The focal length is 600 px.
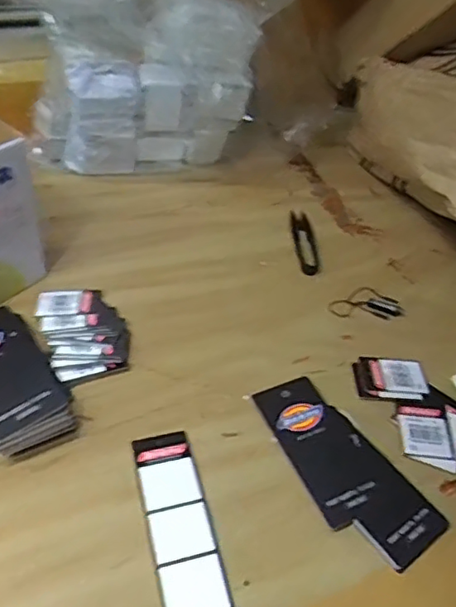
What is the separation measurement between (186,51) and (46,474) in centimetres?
39.1

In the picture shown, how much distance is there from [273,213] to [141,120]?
0.16 metres

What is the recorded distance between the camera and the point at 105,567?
1.136 ft

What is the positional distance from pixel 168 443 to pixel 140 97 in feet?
1.12

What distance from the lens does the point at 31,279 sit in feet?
1.65

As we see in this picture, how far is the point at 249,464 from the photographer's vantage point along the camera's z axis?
401mm

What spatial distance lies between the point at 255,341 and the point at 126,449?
140mm

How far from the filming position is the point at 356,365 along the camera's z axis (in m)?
0.48

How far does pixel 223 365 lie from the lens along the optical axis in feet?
1.54

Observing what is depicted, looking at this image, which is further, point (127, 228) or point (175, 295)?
point (127, 228)

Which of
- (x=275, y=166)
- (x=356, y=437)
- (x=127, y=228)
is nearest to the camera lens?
(x=356, y=437)

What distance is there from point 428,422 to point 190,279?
23.7 centimetres

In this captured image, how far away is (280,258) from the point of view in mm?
563

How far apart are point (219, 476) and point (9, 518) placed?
0.13m

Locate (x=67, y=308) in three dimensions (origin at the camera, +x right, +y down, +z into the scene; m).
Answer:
(-0.129, 0.003, 0.485)

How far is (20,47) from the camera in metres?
0.67

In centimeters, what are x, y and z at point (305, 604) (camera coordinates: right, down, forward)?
(4.5, 17.3, 34.8)

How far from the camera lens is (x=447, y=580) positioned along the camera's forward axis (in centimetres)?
36.0

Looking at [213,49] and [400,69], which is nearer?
[213,49]

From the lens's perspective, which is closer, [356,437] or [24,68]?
[356,437]

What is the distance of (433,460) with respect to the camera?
1.365 feet

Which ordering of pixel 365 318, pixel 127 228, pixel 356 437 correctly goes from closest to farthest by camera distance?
pixel 356 437 → pixel 365 318 → pixel 127 228

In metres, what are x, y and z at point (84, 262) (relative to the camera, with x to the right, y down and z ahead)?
(-0.127, -0.037, 0.536)
